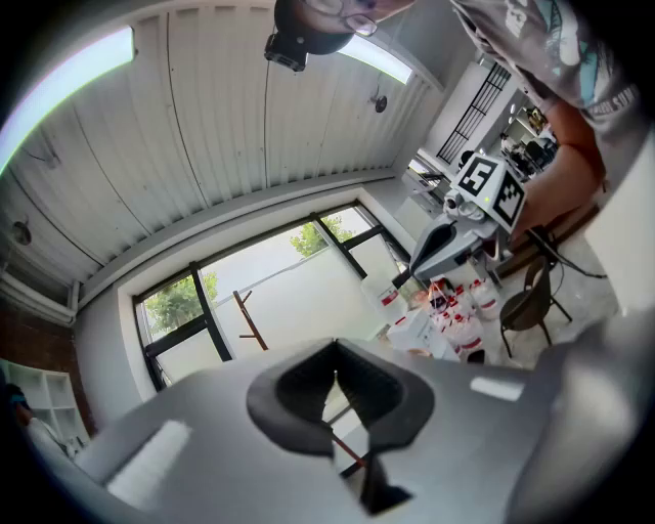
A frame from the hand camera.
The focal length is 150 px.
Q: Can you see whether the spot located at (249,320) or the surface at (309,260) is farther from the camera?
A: The surface at (309,260)
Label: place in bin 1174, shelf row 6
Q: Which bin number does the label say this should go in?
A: The label says it should go in bin 1174.
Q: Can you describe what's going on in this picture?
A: It's a wide, tilted fisheye view of a bright indoor room, with dark gripper jaws at the bottom. Someone in glasses and a printed T-shirt is leaning in at the top right, near a device bearing black-and-white square markers. Behind them are large dark-framed windows, a chair and a pile of red and white items.
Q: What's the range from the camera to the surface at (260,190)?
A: 1.71 metres
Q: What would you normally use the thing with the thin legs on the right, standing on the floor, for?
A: Sitting on.
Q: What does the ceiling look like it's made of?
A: It looks like white corrugated or ribbed metal panels.
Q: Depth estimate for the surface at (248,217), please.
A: 1.62 metres
